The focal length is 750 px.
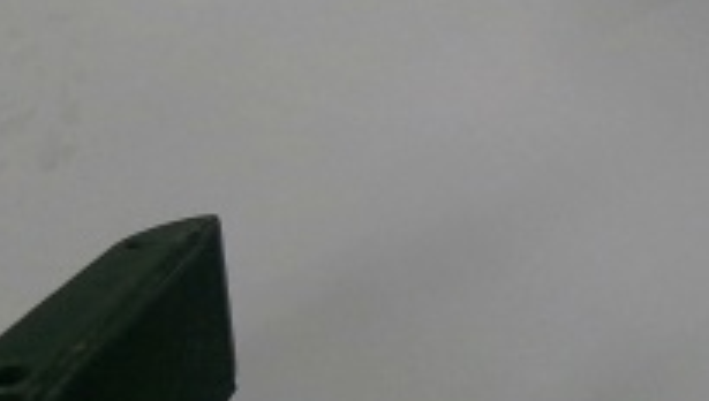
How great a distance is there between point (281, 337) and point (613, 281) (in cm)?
8.8

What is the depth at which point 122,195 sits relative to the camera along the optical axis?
0.834 feet

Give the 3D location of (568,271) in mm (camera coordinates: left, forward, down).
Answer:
(-56, 191, 19)

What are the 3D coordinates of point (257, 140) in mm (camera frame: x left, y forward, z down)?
(31, 257, -20)

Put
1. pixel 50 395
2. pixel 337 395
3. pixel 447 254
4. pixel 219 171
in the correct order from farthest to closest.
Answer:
pixel 219 171
pixel 447 254
pixel 337 395
pixel 50 395

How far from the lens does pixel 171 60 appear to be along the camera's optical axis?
11.78 inches

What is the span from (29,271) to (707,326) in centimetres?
19.4

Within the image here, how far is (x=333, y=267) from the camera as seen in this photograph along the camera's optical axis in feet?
0.70

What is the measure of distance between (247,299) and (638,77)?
13.9 cm

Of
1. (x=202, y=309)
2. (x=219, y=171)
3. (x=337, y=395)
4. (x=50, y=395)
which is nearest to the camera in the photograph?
(x=50, y=395)

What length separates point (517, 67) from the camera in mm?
251

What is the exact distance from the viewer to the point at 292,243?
0.730 feet

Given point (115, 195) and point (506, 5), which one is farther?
point (506, 5)

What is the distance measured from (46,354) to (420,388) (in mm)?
123

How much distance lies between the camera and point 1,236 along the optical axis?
25.4cm

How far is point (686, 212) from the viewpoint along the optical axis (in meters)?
0.19

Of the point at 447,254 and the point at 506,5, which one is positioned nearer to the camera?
the point at 447,254

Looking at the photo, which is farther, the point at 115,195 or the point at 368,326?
the point at 115,195

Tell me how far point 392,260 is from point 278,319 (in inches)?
1.34

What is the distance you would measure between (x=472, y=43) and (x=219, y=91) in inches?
3.62

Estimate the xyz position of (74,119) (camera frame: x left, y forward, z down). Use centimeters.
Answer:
(9.8, 28.8, -2.9)

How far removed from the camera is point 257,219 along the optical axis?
9.16 inches

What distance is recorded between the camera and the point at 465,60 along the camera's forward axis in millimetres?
259
